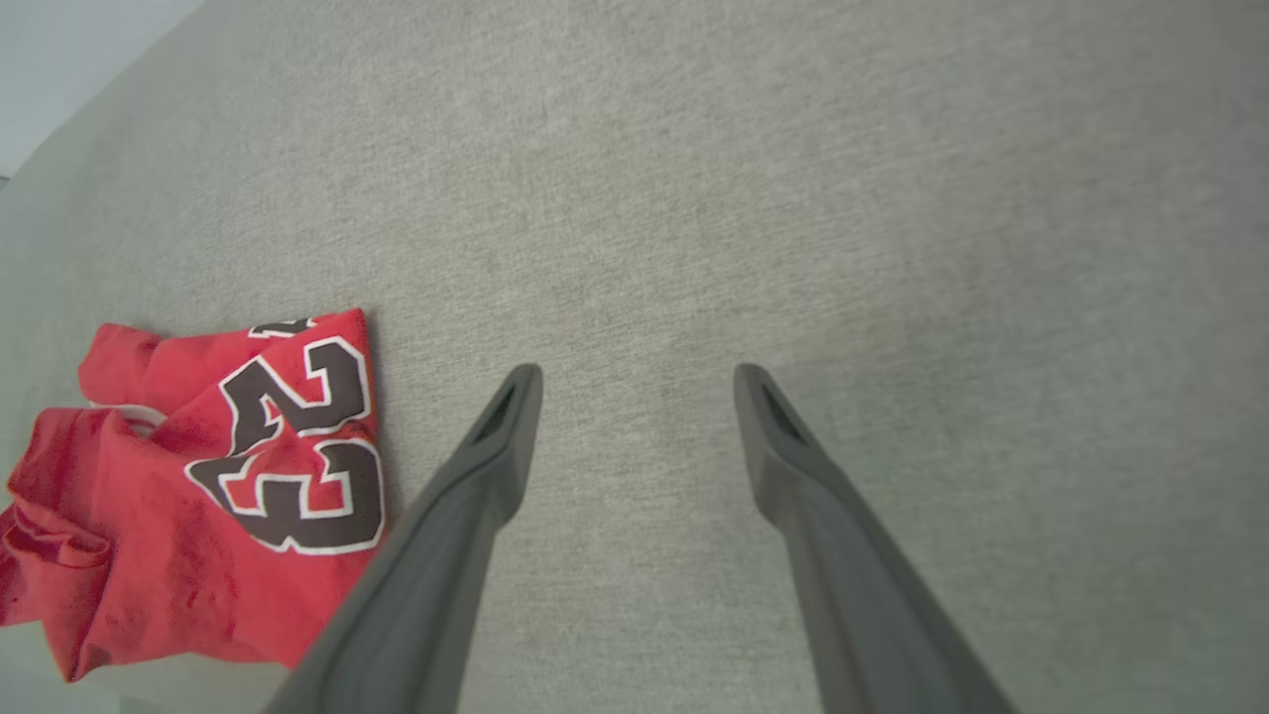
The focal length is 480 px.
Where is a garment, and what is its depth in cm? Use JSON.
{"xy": [191, 522], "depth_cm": 19.8}
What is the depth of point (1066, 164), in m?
0.133
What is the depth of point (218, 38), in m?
0.313
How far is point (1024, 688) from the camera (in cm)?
12.9
